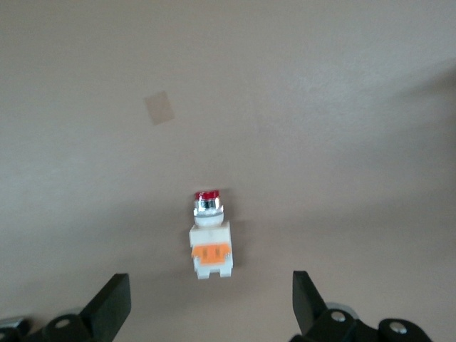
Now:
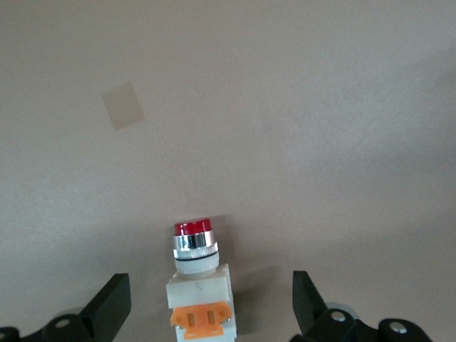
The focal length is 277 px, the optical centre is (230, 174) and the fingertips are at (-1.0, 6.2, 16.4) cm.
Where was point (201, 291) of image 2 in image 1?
[211, 237]
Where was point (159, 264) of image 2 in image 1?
[182, 219]
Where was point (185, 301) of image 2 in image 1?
[201, 242]
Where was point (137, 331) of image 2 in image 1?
[168, 260]
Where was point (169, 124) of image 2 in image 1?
[192, 123]
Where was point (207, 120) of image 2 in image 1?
[219, 121]
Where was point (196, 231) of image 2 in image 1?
[209, 199]
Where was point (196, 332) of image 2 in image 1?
[207, 261]
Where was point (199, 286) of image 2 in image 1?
[210, 233]
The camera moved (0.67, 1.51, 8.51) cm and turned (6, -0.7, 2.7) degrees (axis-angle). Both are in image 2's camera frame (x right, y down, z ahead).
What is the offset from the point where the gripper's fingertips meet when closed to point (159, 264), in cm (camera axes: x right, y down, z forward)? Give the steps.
Match in image 1: (182, 219)
Lens distortion: small
Without the rotation = (182, 219) rotated by (-6, 0.7, -2.7) degrees = (187, 251)
Shift in x = 187 - 159 = 28 px
Pixels from centre = 187 - 230 = -43 px
Depth = (focal length * move right - pixels from centre * move ahead) / shift = (277 * 0.67 - (-43) * 8.51) / 28 = (185.59 - (-365.93)) / 28 = 551.52 / 28 = 19.7 cm
Right of the camera = (x - centre x) * depth / focal length = (159 - 230) * 19.7 / 277 = -5.0 cm
Down from the camera = (y - centre y) * depth / focal length = (264 - 174) * 19.7 / 277 = 6.4 cm
From the fingertips = (right, down, depth) - fingertips = (-5.0, 6.4, 19.7) - (-1.0, 6.2, 16.4) = (-4.0, 0.2, 3.3) cm
Between the fingers? no
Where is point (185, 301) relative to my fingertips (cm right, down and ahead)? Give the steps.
Match in image 1: (201, 242)
Lens distortion: small
Without the rotation = (201, 242) rotated by (-6, 0.7, -2.7) degrees = (208, 275)
Shift in y = 275 - 301 = -26 px
Pixels from centre = 275 - 174 = 101 px
Depth = (focal length * move down - pixels from centre * move ahead) / shift = (277 * 1.51 - 101 * 8.51) / (-26) = (418.27 - 859.51) / (-26) = -441.24 / (-26) = 17.0 cm
Right of the camera = (x - centre x) * depth / focal length = (185 - 230) * 17.0 / 277 = -2.8 cm
Down from the camera = (y - centre y) * depth / focal length = (301 - 174) * 17.0 / 277 = 7.8 cm
From the fingertips = (right, down, depth) - fingertips = (-2.8, 7.8, 17.0) - (-1.0, 6.2, 16.4) = (-1.8, 1.6, 0.6) cm
Between the fingers? maybe
